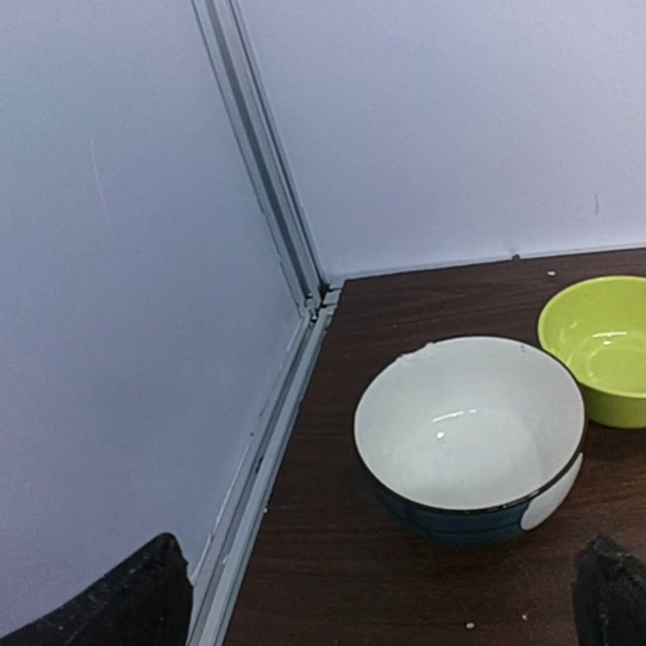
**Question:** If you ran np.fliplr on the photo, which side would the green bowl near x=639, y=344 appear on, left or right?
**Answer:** left

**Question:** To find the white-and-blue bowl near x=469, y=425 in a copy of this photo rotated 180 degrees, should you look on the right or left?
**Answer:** left

